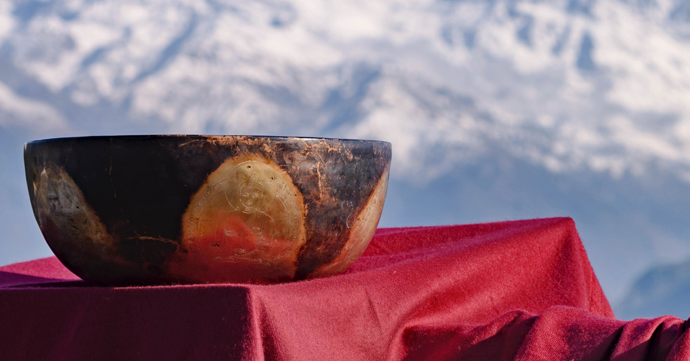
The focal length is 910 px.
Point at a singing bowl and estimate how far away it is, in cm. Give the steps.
Position in the image: (206, 207)
Edges: (32, 207), (383, 204)
Apparent size = √((383 - 32)² + (207 - 204)²) = 351 px
Real size ≈ 20.0 cm
Depth = focal length · real size / apparent size = 910 · 20.0 / 351 = 51.9 cm
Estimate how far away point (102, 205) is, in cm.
51.5
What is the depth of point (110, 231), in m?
0.519
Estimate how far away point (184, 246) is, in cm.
51.5
